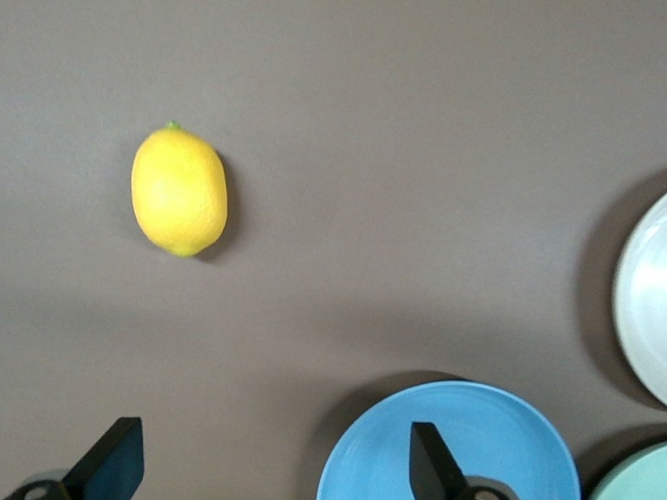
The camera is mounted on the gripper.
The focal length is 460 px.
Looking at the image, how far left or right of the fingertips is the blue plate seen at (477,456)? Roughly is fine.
Right by 6 inches.

